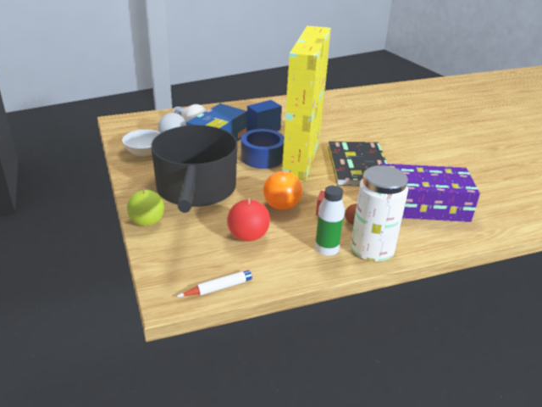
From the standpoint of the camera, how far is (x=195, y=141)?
1131mm

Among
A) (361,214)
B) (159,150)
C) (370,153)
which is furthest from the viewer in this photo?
(370,153)

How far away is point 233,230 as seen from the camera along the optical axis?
3.008 ft

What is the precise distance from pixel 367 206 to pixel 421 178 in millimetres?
215

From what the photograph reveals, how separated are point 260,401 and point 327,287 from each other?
1.030 m

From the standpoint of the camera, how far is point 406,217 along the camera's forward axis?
102.4cm

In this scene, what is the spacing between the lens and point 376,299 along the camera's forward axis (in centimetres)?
216.4

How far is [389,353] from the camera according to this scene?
76.34 inches

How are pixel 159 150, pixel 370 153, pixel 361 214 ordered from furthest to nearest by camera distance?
pixel 370 153 → pixel 159 150 → pixel 361 214

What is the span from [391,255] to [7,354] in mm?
1536

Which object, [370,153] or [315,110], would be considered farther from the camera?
[370,153]

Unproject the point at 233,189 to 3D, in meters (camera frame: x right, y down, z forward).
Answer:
(-0.076, -0.028, 1.074)

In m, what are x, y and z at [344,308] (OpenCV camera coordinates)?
(0.288, 0.412, 2.116)

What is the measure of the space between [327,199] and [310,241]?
4.43 inches

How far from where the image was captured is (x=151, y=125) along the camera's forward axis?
1.317 meters

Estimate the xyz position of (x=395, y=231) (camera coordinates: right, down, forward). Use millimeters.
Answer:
(205, 47, 887)

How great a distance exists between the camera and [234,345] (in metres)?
1.931

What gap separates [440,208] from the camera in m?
1.009

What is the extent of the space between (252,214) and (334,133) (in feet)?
1.611

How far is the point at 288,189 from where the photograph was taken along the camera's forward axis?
3.250ft

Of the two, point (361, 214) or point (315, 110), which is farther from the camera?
point (315, 110)

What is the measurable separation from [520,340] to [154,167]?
1.622 meters
